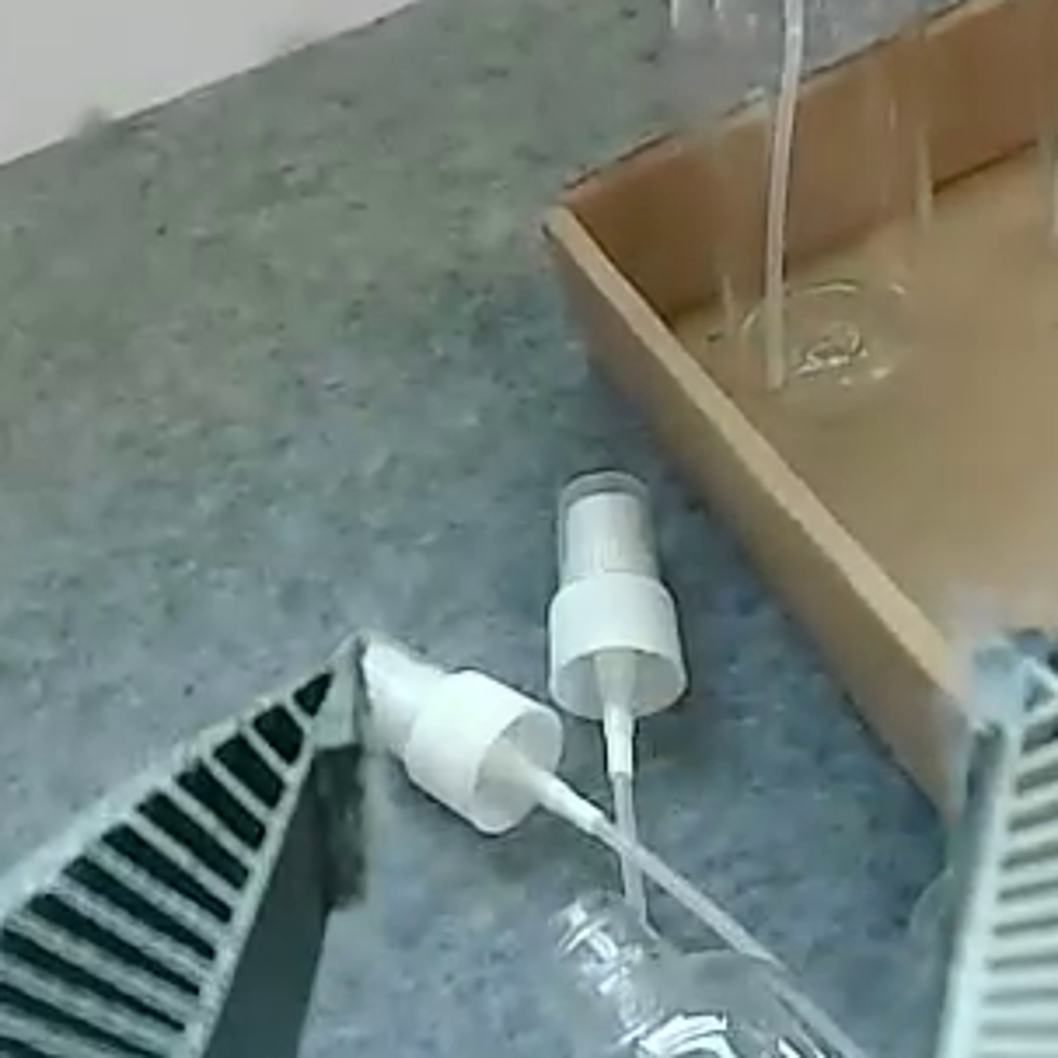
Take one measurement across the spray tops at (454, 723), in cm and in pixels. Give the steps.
Physical size ≈ 2.1 cm
Endpoints: (422, 786), (479, 674)
Apparent size = √((479 - 422)² + (786 - 674)²) = 126 px
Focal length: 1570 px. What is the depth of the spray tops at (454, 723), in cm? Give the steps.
Depth = focal length · physical size / apparent size = 1570 · 2.1 / 126 = 26.2 cm
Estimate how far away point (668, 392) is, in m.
0.282
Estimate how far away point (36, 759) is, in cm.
30.7
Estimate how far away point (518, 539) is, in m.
0.311
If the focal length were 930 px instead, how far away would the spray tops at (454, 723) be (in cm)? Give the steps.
Depth = focal length · physical size / apparent size = 930 · 2.1 / 126 = 15.5 cm
